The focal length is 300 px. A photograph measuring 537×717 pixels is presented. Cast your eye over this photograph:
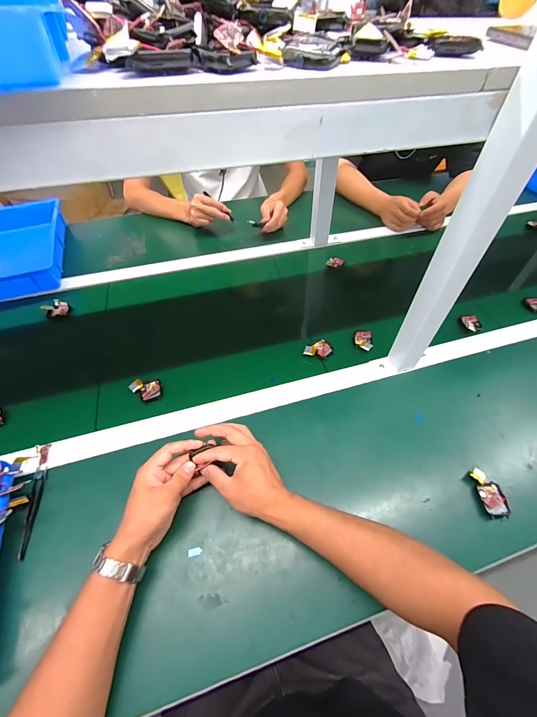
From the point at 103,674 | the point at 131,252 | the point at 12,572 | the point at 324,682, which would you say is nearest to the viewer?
the point at 103,674

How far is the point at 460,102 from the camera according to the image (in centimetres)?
25.5

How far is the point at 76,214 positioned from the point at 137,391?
6.901ft

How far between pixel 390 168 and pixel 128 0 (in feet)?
3.201

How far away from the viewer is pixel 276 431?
1.613ft

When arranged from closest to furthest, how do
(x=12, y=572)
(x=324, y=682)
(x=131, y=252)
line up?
(x=12, y=572) → (x=324, y=682) → (x=131, y=252)

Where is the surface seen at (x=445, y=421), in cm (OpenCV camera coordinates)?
(30.0, 10.7, 48.2)

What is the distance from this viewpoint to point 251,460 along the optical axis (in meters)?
0.379

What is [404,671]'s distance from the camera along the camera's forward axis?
754 millimetres

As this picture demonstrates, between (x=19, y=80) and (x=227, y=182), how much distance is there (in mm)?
926

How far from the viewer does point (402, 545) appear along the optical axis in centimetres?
33.0

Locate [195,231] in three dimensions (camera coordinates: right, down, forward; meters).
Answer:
(-0.206, -0.366, 0.870)

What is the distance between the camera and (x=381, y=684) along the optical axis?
42.3 centimetres

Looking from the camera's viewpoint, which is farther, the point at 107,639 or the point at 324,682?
the point at 324,682

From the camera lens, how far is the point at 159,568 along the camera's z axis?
0.386 metres

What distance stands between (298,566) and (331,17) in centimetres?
58.6

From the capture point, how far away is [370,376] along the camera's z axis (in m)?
0.537

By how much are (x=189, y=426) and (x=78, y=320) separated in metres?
0.903

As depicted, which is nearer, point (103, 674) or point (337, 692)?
point (103, 674)

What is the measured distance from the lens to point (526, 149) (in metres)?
0.261

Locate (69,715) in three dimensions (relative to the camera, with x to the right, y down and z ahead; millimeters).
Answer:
(-175, 316, 279)

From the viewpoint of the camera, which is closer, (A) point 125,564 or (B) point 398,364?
(A) point 125,564

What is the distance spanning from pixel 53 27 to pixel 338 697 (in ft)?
2.526
